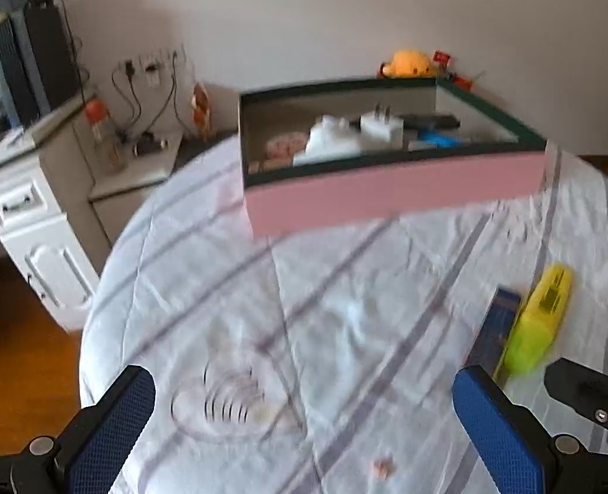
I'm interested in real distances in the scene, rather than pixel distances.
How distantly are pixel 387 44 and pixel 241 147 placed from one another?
125.2 centimetres

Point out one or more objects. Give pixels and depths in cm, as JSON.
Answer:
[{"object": "pink box", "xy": [398, 191], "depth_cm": 28.0}, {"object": "highlighter", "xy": [538, 330], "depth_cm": 17.3}, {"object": "white desk", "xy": [14, 206], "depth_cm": 78.7}]

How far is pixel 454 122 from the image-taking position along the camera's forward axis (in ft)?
1.05

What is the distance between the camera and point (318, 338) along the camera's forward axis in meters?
0.20

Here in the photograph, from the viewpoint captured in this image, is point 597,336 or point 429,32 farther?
point 429,32

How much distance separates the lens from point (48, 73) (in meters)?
0.82

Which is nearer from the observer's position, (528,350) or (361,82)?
(528,350)

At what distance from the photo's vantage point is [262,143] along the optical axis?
403mm

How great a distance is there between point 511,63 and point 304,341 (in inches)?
69.73

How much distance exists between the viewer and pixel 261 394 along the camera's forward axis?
177mm

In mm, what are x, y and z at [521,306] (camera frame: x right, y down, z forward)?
(143, 38, 205)

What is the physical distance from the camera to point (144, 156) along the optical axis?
3.736 ft

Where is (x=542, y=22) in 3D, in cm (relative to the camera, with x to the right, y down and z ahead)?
(115.2, -110.8, 121.8)

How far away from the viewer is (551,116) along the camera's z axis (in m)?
1.55

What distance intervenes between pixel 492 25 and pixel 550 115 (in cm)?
65.3

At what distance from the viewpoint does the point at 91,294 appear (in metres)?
1.05

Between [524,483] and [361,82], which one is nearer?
[524,483]

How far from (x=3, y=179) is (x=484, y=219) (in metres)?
1.09
